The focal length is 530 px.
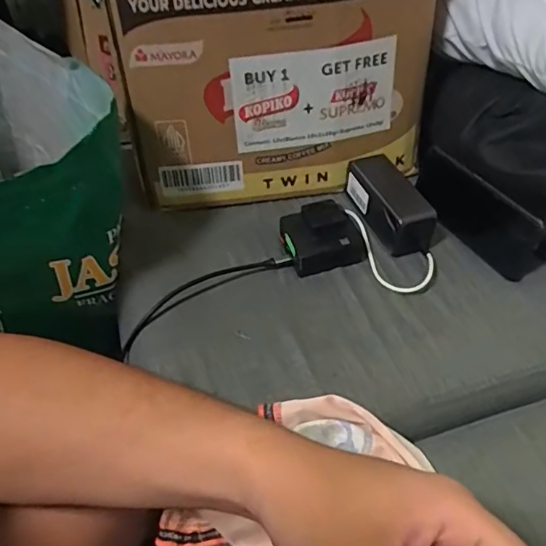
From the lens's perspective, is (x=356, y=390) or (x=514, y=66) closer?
(x=356, y=390)

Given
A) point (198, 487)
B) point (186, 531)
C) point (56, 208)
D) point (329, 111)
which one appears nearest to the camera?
point (198, 487)

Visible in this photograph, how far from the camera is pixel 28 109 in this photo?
625 millimetres

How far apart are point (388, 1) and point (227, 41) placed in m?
0.174

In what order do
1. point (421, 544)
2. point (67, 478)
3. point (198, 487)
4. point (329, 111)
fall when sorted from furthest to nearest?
point (329, 111), point (67, 478), point (198, 487), point (421, 544)

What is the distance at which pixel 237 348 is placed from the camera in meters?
0.508

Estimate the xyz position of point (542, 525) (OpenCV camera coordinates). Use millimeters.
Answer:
(197, 185, 393)

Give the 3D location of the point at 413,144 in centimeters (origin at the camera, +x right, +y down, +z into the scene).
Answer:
(18.1, -16.5, 68.3)

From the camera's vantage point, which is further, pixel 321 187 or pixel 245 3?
pixel 321 187

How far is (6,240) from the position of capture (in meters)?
0.486

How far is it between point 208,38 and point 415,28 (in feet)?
0.761

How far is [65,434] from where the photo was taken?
288mm

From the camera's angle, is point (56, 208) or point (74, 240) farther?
point (74, 240)

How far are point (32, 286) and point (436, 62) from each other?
1.709ft

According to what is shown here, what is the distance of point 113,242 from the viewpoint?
549 mm

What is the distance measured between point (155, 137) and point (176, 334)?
22.3 centimetres

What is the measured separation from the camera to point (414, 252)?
23.98 inches

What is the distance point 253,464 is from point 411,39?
1.691 ft

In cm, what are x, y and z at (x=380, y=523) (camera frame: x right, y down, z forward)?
(4.2, 9.9, 21.1)

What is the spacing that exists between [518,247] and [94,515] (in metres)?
0.478

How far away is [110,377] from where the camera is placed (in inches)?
11.64

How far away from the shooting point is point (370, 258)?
0.592m

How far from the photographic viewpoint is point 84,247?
0.536 m
